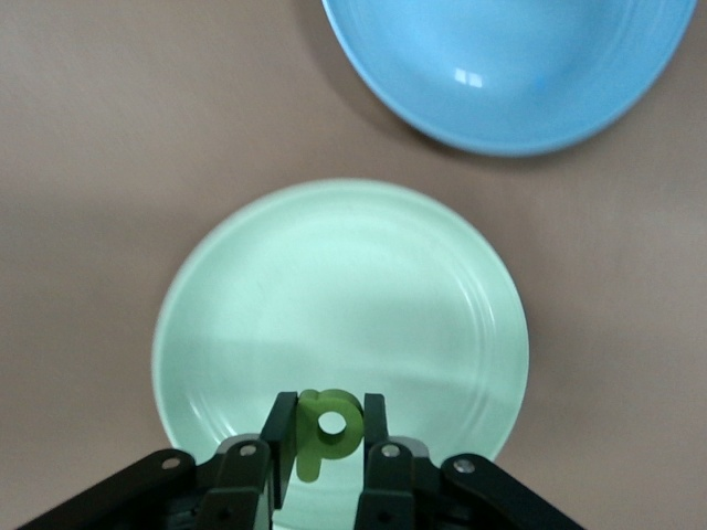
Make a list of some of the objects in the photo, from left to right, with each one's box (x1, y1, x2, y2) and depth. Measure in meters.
- light green plate: [152, 179, 528, 530], 0.238 m
- blue bowl: [324, 0, 696, 156], 0.232 m

